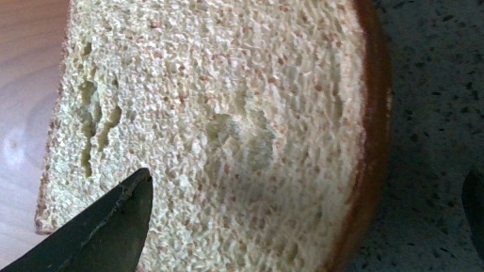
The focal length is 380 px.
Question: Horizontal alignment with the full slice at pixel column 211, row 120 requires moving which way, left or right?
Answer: That's left.

